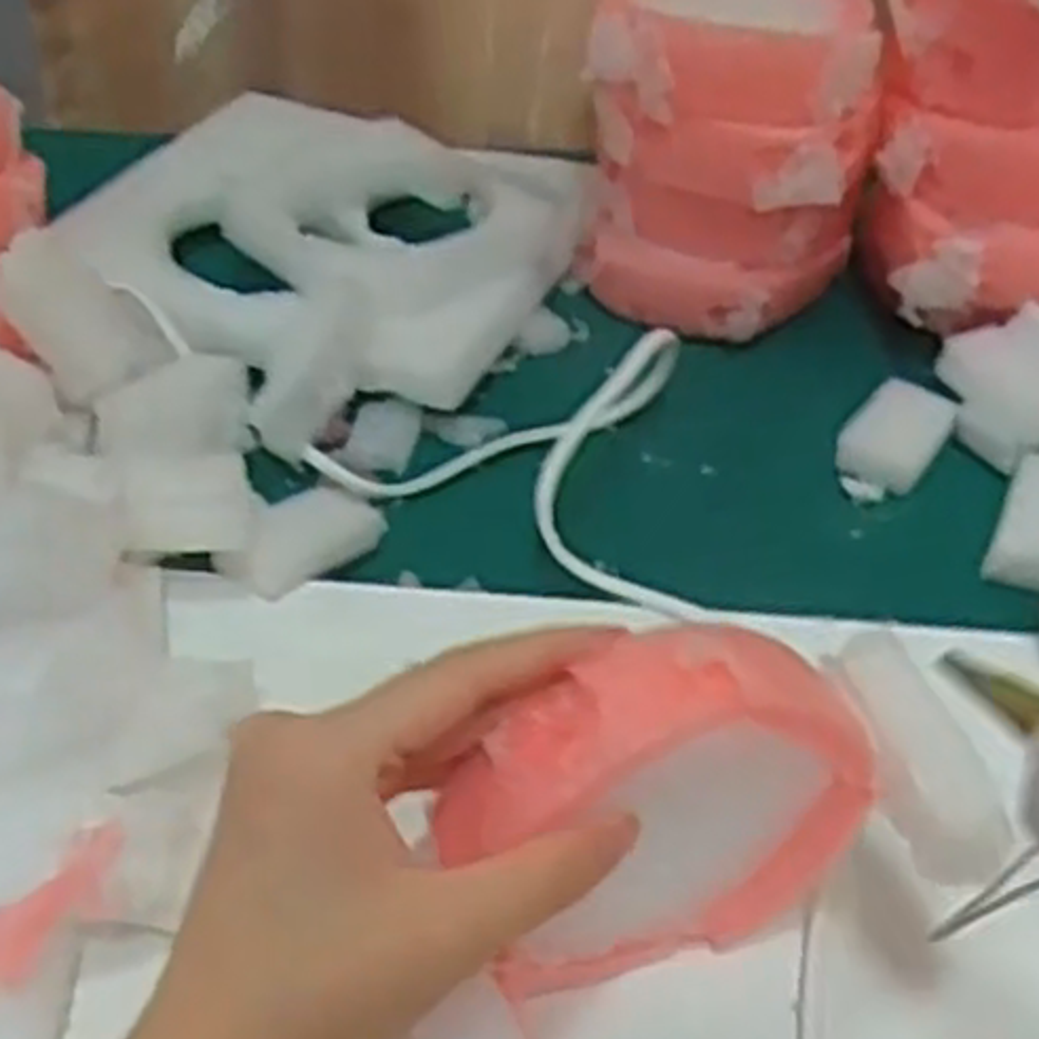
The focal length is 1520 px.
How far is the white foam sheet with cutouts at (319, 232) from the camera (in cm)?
58.0
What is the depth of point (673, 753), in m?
0.328
